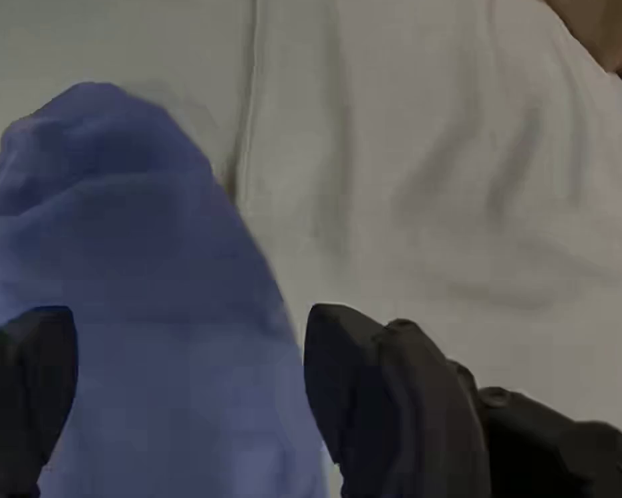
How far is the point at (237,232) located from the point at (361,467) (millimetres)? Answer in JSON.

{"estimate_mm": 150}

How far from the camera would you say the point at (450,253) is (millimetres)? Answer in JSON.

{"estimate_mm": 219}

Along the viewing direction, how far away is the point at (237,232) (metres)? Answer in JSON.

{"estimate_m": 0.208}

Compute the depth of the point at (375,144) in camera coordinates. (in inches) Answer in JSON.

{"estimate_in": 9.4}

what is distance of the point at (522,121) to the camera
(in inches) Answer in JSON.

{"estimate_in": 10.3}

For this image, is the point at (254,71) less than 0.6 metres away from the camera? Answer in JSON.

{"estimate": true}

